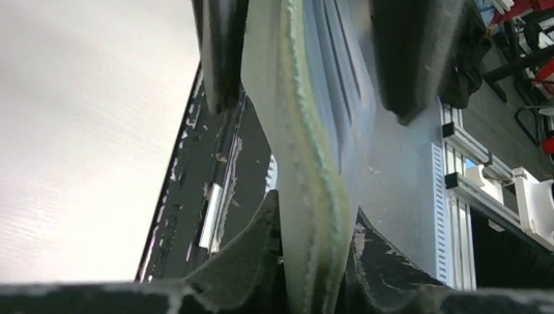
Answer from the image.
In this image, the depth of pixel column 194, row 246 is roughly 18 inches.
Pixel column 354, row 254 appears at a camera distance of 4 inches.
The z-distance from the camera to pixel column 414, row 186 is 29 inches.
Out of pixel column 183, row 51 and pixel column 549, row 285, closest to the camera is pixel column 183, row 51.
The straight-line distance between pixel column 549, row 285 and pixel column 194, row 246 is 36 inches.
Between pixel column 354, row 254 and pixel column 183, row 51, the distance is 18 inches.
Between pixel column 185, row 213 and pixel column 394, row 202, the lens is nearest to pixel column 185, row 213.
